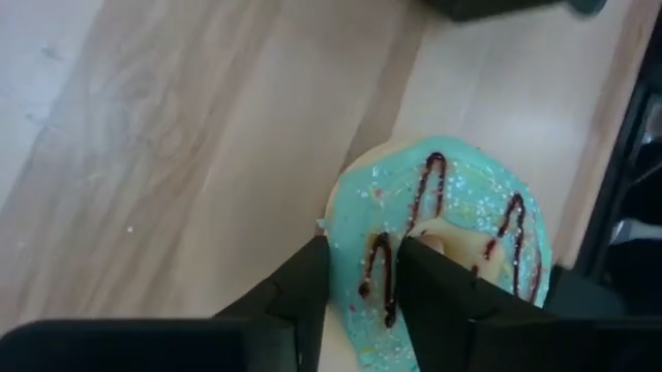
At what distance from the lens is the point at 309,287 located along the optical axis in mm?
71

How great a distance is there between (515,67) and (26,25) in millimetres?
184

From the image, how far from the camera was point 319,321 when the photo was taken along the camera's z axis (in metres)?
0.08

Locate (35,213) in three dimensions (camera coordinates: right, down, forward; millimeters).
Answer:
(-87, 7, 97)

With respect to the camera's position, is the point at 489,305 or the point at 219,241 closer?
the point at 489,305

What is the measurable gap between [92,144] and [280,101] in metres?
0.06

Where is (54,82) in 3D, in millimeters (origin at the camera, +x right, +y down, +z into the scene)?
(-81, -31, 96)

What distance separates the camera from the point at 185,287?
0.11m

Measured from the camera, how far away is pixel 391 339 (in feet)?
0.32

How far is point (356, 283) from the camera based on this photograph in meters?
0.10

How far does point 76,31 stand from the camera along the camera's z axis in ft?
0.32

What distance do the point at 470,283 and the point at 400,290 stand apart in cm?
2.8

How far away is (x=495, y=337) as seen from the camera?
5.2 centimetres

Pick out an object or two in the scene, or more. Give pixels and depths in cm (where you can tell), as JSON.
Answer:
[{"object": "donut", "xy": [445, 223], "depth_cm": 10.3}, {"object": "ring", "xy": [368, 279]}]

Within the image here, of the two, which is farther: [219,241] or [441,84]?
[441,84]

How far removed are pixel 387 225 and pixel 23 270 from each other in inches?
4.20

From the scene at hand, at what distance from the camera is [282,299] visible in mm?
64

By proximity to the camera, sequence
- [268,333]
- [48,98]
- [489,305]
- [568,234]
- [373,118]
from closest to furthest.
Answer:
[268,333]
[489,305]
[48,98]
[373,118]
[568,234]
